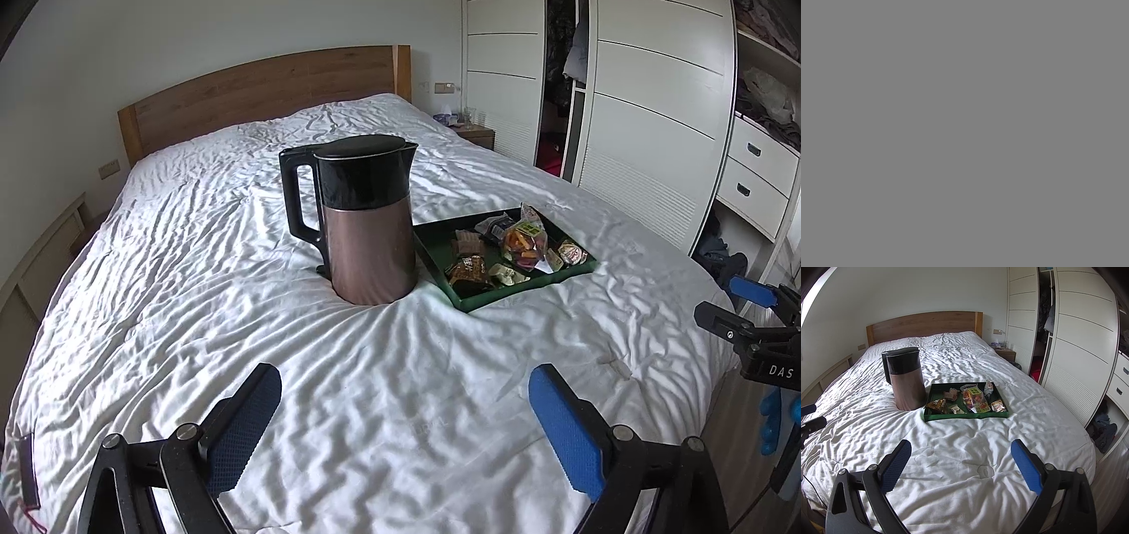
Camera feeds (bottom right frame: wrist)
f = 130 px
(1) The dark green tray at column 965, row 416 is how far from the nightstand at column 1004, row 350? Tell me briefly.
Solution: Best guess: 1693 millimetres.
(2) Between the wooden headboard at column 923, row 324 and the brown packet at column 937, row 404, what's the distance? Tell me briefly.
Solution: Somewhere around 1665 millimetres.
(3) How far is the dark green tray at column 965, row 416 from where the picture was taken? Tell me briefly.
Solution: It's about 430 millimetres away.
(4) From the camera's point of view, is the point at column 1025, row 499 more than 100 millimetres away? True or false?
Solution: true
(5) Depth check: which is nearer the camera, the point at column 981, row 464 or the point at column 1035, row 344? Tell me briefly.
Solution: The point at column 981, row 464 is in front.
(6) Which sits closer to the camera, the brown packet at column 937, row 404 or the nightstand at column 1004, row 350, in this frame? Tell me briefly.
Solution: It's the brown packet.
